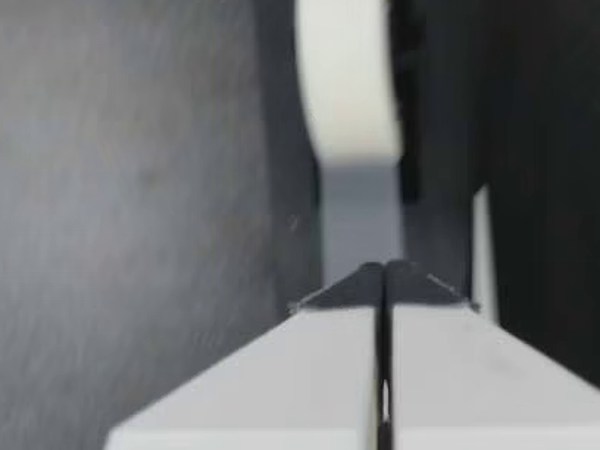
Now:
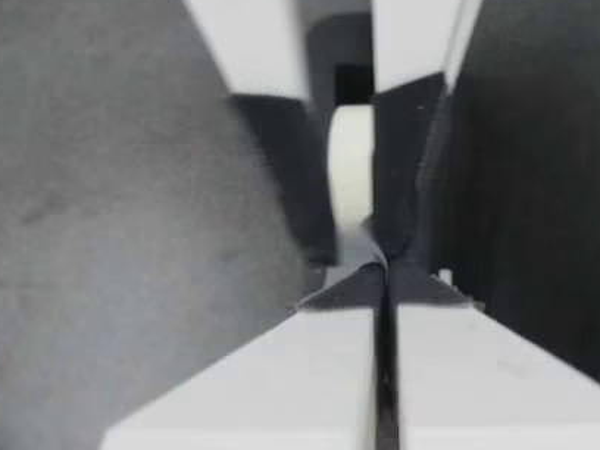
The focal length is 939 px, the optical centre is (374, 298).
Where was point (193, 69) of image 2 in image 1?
out of view
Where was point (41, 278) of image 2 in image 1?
out of view
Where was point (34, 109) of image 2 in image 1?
out of view
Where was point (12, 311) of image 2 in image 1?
out of view
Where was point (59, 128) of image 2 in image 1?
out of view
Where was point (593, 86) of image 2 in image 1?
out of view
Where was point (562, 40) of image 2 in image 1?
out of view
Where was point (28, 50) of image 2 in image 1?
out of view
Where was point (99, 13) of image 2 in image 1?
out of view
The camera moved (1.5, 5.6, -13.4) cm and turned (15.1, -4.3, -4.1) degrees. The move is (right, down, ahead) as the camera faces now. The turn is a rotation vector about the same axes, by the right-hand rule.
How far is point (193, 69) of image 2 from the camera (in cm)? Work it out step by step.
In image 1: out of view, so can't triangulate
Depth by eye ≈ 45.6 cm
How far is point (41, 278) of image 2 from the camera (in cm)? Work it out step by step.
In image 1: out of view, so can't triangulate
Depth by eye ≈ 44.2 cm
